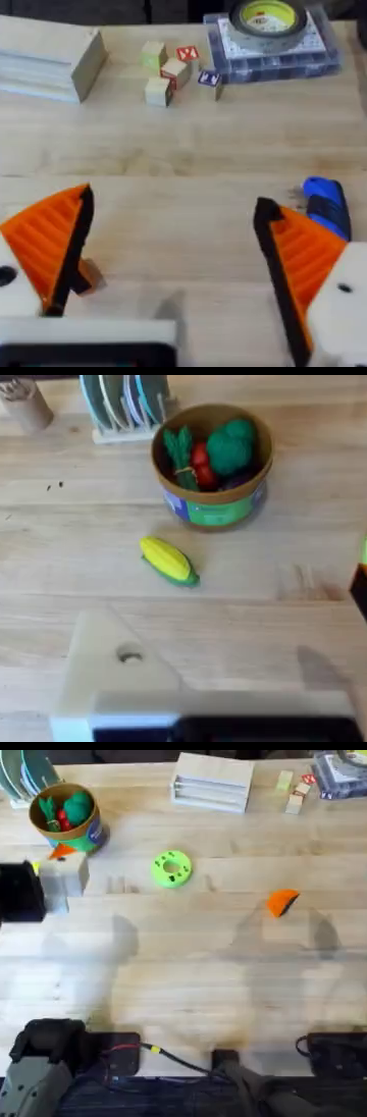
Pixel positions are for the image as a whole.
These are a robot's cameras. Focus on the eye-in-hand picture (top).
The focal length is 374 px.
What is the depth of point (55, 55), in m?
0.541
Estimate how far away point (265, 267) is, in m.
0.414
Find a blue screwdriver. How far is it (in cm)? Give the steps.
Position in the image: (326, 204)
Endpoints: (306, 212), (347, 205)
Size in pixels = √((347 − 306)² + (212 − 205)²) = 42 px
Physical size ≈ 4.5 cm
Depth = focal length × physical size ÷ size in pixels = 374 × 4.5 ÷ 42 = 40.1 cm
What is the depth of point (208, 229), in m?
0.441
